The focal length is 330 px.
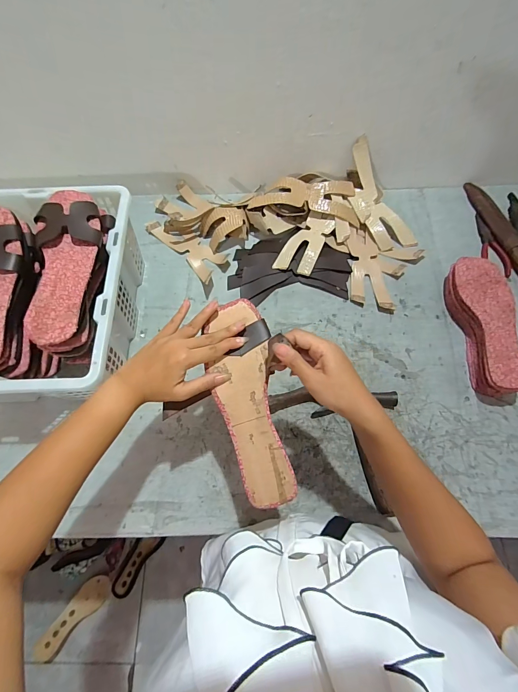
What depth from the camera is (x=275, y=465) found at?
14.73 inches

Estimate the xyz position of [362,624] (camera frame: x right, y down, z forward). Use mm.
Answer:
(60, 162, 192)

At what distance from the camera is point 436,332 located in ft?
2.02

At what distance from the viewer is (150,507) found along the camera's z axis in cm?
50.2

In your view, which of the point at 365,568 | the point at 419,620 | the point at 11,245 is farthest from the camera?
the point at 11,245

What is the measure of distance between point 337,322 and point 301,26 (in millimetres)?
460

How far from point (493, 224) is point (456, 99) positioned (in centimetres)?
24.7

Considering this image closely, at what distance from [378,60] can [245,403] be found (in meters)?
0.59

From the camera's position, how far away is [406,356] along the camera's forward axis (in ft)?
1.96

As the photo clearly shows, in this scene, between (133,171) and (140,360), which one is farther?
(133,171)

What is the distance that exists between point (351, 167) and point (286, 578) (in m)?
0.74

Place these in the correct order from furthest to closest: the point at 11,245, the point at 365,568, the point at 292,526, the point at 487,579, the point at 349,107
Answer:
the point at 349,107 > the point at 11,245 > the point at 292,526 > the point at 487,579 > the point at 365,568

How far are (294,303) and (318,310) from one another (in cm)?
4.7

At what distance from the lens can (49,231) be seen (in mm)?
474

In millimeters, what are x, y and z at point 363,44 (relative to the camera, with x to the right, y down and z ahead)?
(162, -470, 516)

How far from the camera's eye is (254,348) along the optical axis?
404 mm

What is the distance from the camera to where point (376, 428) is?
32.1 cm

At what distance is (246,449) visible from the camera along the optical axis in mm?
380

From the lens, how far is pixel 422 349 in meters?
0.60

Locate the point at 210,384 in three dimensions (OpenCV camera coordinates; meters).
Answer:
(-0.057, 0.045, 0.387)

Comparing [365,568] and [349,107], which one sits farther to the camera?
[349,107]

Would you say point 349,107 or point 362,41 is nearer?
point 362,41

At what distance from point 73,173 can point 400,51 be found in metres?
0.68
